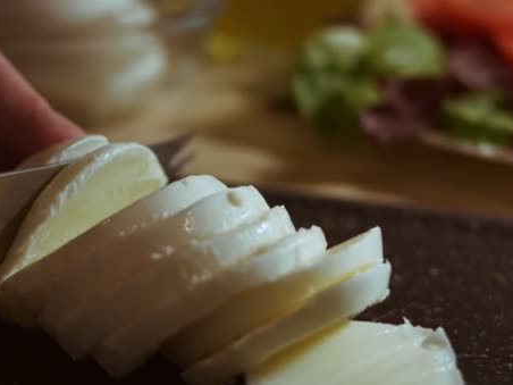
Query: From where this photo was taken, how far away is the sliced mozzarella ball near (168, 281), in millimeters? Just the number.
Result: 322
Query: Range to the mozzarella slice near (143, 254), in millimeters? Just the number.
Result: 327
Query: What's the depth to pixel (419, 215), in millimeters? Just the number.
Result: 443
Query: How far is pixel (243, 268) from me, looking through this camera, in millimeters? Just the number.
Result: 318
